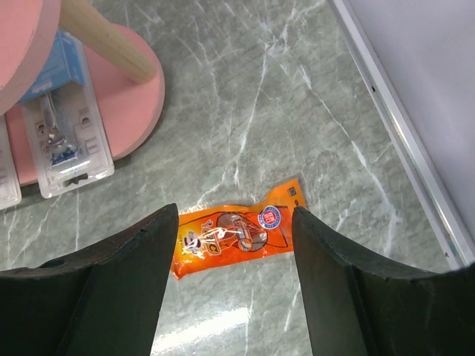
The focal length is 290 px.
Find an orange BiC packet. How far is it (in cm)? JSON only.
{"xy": [223, 235], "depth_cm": 32.6}
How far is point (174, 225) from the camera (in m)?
0.146
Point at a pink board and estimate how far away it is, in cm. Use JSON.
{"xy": [130, 107], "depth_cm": 35.1}
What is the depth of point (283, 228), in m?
0.312
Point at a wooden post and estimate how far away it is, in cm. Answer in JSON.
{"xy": [79, 18], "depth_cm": 23.0}
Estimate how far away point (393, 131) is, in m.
0.330
